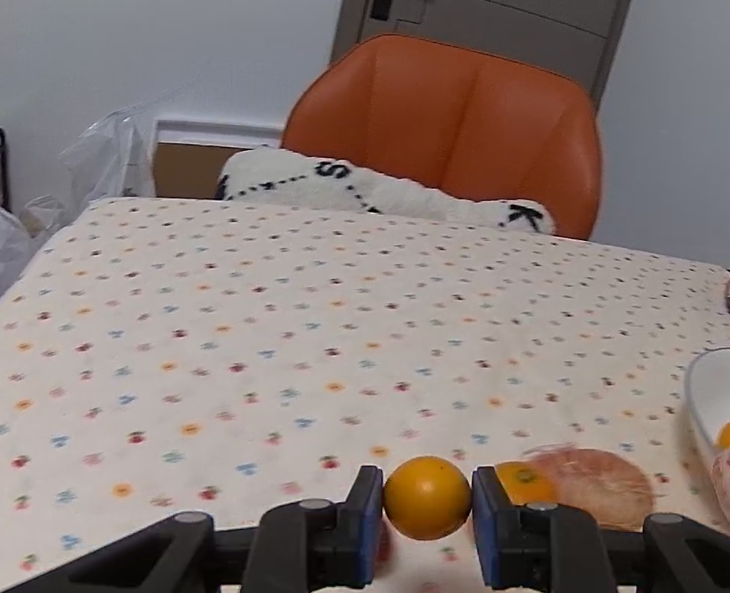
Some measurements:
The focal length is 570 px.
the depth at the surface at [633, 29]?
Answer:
1.54 m
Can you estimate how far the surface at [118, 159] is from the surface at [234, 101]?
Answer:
0.40 m
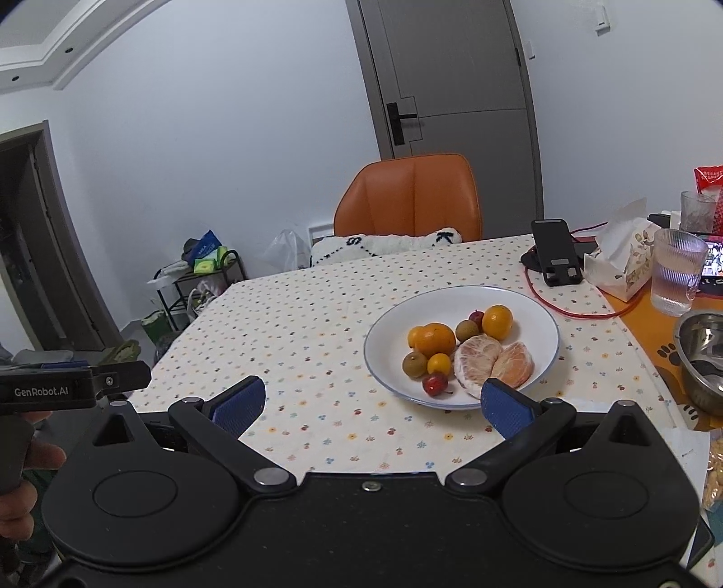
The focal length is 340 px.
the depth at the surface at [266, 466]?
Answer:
0.06 m
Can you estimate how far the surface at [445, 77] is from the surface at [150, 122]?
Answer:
1.84 m
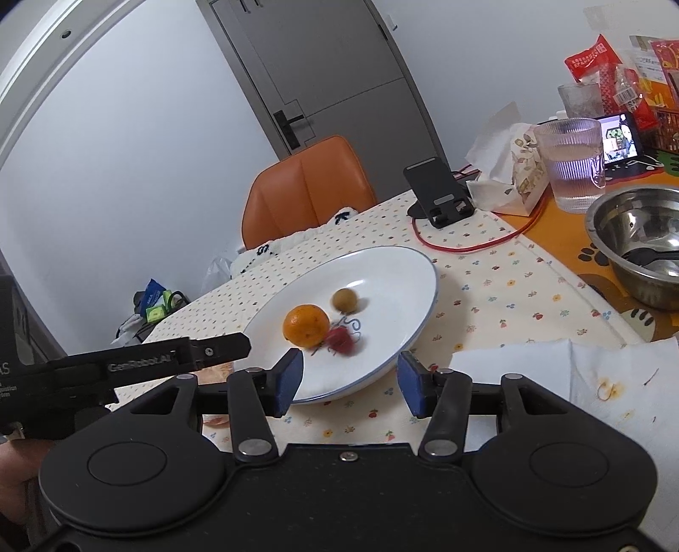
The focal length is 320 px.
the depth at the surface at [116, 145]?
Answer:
1.45 m
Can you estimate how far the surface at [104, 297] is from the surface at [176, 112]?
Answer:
1.45 m
